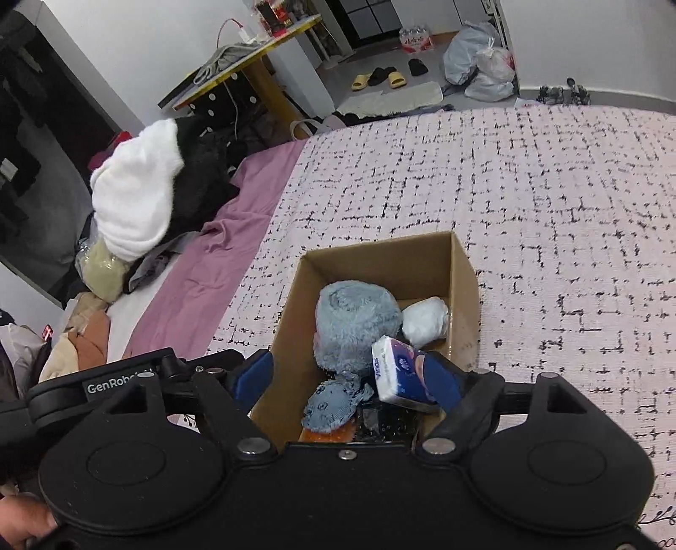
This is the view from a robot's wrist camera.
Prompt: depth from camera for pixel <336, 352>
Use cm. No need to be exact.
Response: About 26 cm from the camera.

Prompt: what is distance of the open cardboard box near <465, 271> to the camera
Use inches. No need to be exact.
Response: I'd estimate 10 in.

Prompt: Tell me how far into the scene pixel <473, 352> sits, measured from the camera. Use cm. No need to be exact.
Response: Estimated at 24 cm.

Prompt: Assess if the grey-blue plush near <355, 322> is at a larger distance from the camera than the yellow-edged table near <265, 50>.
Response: no

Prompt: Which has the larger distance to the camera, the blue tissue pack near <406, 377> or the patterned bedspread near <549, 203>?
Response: That's the patterned bedspread.

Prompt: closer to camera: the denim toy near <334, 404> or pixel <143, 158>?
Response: The denim toy near <334, 404>, I think.

